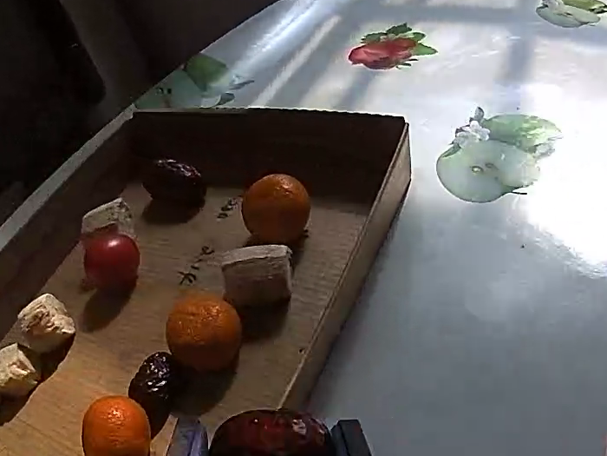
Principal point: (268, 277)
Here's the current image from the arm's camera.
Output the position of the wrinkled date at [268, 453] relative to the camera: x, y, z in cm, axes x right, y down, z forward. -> (0.1, 3.6, 11.6)
